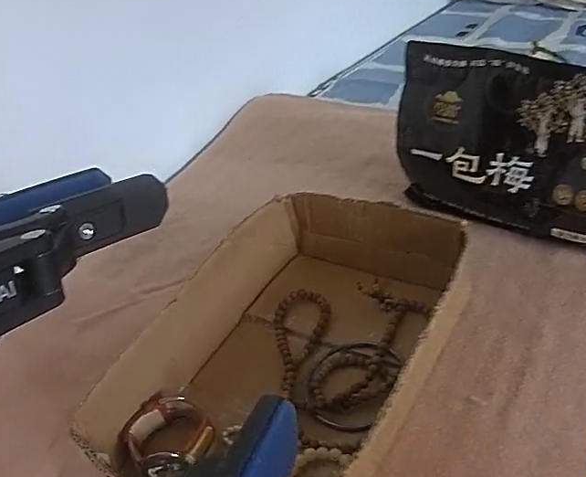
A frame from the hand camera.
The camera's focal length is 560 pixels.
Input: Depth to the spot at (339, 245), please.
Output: about 0.456 m
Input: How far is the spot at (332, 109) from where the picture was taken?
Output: about 0.706 m
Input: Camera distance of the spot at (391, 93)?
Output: about 0.771 m
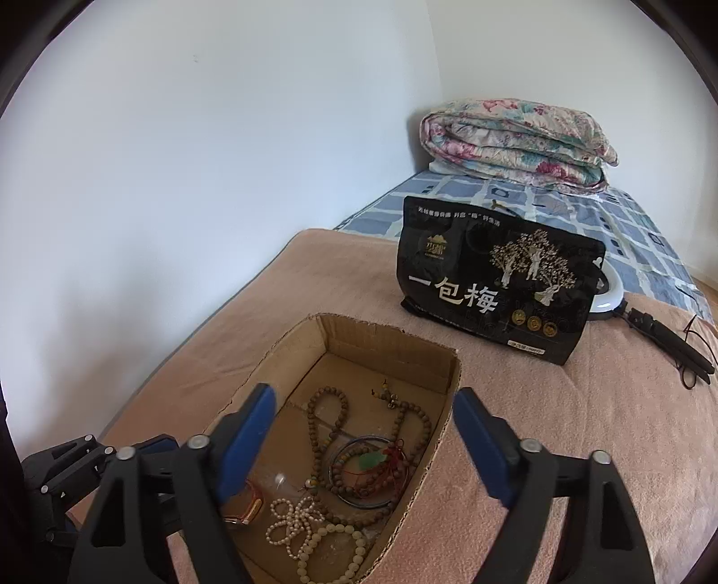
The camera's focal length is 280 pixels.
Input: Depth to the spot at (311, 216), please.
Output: about 0.595 m
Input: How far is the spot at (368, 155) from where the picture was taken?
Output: about 0.707 m
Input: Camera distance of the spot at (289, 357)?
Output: about 0.282 m
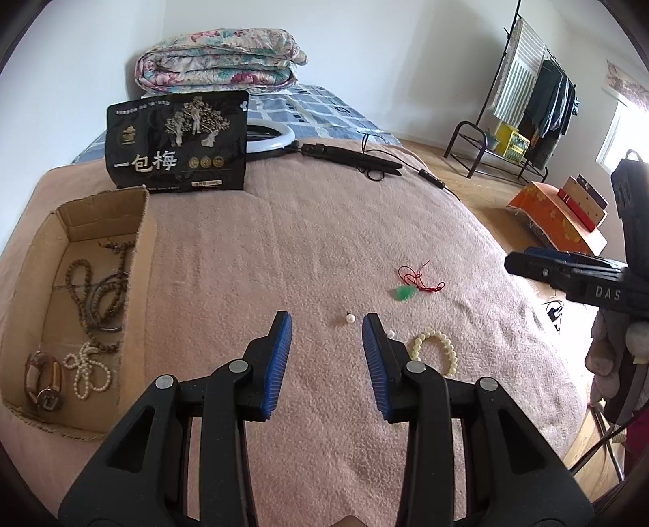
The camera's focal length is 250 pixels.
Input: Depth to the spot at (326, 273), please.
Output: about 0.281 m
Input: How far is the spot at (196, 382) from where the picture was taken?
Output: about 0.072 m
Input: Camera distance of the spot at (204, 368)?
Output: about 0.179 m
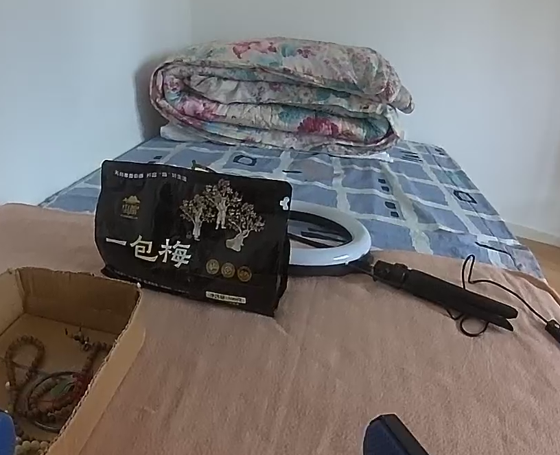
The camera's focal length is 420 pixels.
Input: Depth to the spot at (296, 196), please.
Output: about 0.888 m
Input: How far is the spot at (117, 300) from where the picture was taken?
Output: about 0.396 m
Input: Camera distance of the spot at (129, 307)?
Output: about 0.396 m
